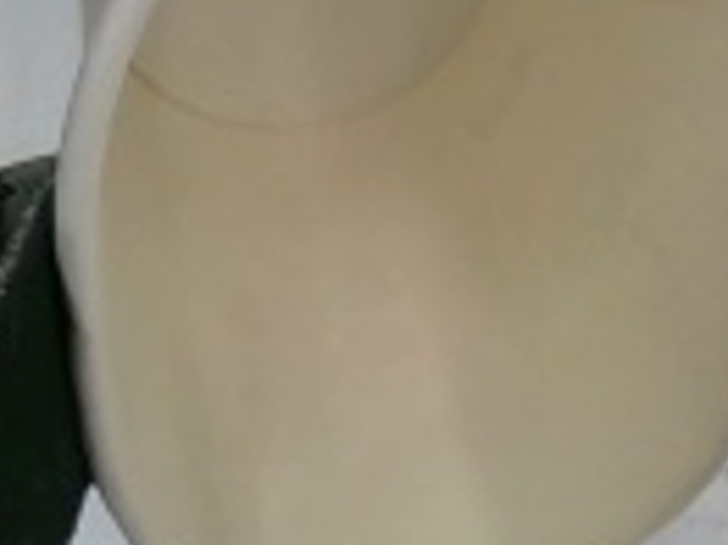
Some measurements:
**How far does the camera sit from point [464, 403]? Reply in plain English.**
Depth: 13.1 cm.

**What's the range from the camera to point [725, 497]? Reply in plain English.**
21.8 cm from the camera.

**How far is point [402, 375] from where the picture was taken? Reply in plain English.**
Close to 13.5 cm.

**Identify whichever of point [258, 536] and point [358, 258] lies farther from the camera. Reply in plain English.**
Looks like point [358, 258].

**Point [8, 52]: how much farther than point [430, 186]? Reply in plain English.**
10.7 cm more distance.

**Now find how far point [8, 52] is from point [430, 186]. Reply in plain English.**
Looks like 14.2 cm.

